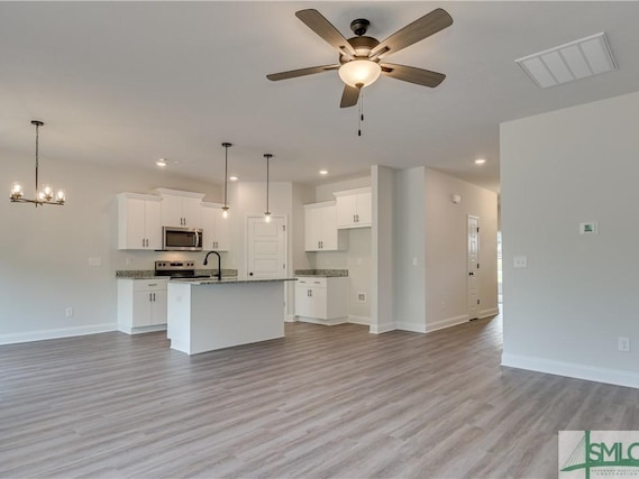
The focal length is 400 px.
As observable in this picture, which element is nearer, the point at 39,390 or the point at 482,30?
the point at 482,30

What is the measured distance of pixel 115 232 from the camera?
6476mm

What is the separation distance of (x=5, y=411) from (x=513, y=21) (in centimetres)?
462

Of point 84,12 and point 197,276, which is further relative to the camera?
point 197,276

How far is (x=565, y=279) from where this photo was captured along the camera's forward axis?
13.3 ft

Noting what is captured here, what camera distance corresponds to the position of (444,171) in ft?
22.3

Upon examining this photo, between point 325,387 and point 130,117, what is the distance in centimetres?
342

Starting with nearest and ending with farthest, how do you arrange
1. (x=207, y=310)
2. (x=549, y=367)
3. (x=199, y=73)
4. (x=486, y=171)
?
(x=199, y=73) < (x=549, y=367) < (x=207, y=310) < (x=486, y=171)

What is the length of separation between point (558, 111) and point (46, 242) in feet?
22.6

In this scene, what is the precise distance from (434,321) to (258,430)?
4.48 metres

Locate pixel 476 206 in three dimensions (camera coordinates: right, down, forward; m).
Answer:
(3.14, -0.65, 7.94)

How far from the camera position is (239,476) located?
2165 millimetres

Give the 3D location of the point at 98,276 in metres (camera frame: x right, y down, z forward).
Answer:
(-3.55, 0.59, 6.30)

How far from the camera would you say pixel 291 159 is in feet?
19.9

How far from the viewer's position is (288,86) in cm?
349

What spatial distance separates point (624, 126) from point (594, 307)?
1.75 metres

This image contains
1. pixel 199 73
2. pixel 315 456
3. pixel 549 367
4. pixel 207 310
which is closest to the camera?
pixel 315 456

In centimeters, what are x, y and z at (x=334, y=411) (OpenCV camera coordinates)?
(11, 134, 308)

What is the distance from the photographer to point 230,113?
4.13 metres

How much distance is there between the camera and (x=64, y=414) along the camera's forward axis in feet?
9.80

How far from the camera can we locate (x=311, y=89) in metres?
3.53

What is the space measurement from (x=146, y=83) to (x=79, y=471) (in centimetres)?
291
